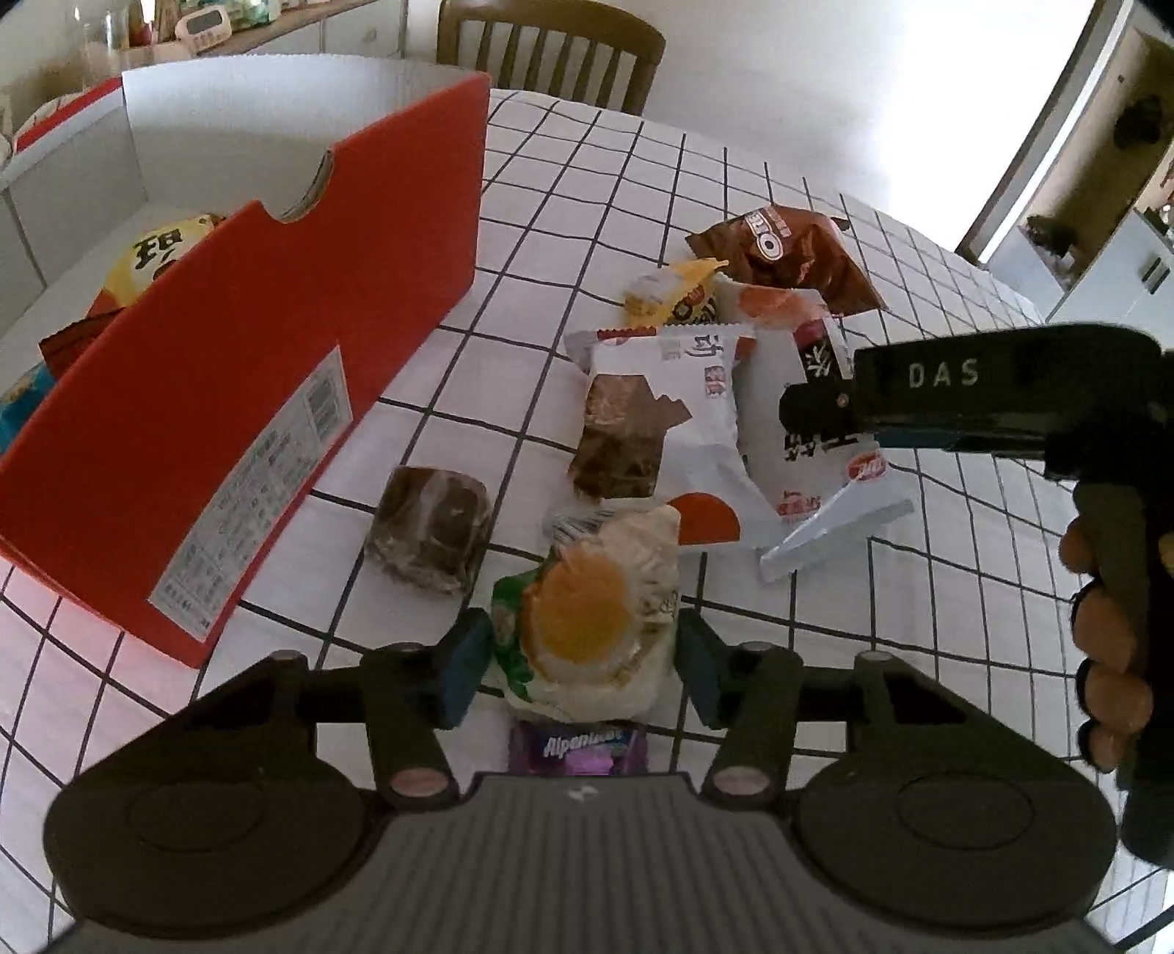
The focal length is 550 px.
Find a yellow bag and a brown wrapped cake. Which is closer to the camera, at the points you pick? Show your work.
Yellow bag: at (158, 257), depth ≈ 12.9 cm
Brown wrapped cake: at (430, 531), depth ≈ 15.1 cm
Depths: 12.9 < 15.1
Answer: yellow bag
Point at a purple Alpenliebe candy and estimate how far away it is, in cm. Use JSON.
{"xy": [579, 748], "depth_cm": 14.3}
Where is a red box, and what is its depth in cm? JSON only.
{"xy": [243, 382], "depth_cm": 11.7}
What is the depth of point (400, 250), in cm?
16.5
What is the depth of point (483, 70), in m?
0.821
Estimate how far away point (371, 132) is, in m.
0.118
